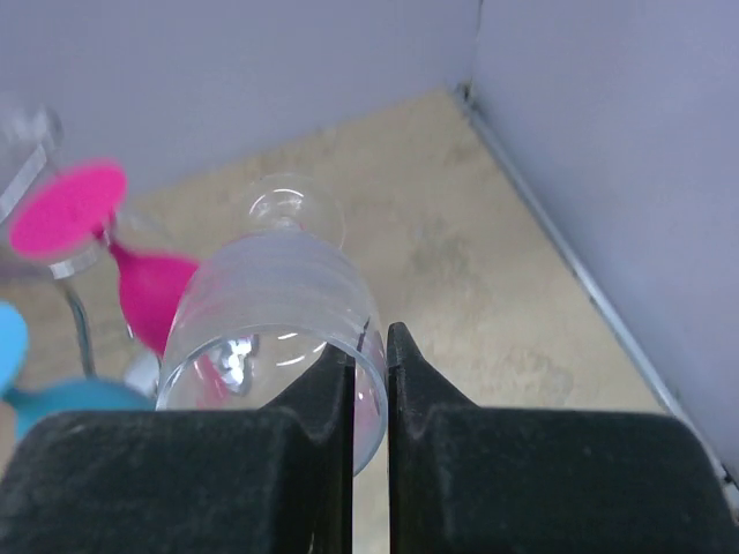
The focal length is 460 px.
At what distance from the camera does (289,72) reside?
650 millimetres

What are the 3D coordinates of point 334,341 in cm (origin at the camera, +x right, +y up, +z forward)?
(-1.1, -1.5, 11.6)

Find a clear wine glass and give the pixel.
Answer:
(271,312)

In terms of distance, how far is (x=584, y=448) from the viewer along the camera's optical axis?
33 mm

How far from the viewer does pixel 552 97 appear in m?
0.57

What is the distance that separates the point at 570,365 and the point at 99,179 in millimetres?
502

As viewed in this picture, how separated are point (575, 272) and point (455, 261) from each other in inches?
6.23

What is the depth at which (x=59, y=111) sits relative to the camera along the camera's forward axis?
580 mm

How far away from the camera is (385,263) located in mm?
617

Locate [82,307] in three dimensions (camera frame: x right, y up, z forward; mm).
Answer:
(-405, -33, 617)

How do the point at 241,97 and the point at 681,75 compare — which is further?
the point at 241,97

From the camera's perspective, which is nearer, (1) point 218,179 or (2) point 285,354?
(2) point 285,354

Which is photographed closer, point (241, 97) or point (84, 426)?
point (84, 426)

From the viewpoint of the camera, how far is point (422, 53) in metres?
0.70

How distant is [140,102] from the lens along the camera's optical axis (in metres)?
0.61

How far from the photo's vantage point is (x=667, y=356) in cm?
52.8

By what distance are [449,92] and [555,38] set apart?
0.25m

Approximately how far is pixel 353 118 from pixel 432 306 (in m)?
0.36
